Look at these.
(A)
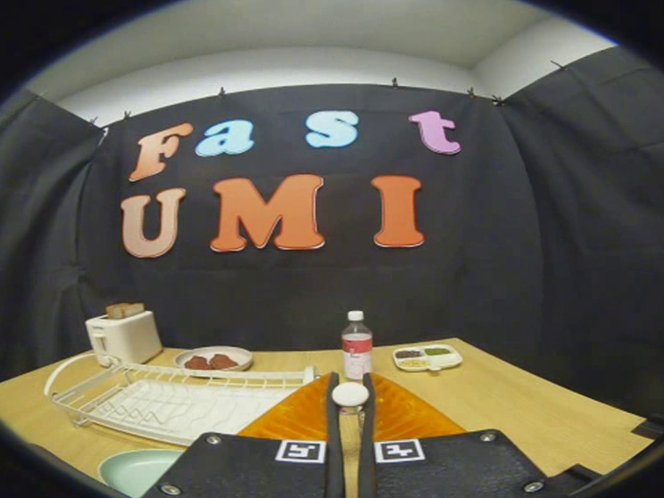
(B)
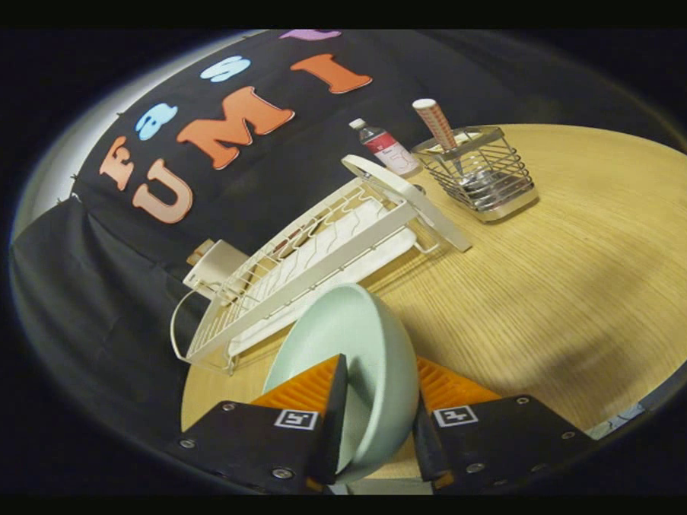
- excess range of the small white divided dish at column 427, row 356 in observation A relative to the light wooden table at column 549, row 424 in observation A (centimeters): 39.0
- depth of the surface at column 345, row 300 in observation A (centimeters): 82.6
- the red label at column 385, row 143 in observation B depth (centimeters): 46.0
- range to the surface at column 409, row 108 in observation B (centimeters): 60.2
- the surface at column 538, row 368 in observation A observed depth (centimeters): 77.4
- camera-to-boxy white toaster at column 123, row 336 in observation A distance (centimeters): 54.2
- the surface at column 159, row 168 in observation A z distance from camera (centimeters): 87.3
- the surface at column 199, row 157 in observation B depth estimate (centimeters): 68.1
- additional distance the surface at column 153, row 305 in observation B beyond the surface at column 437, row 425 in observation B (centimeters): 75.1
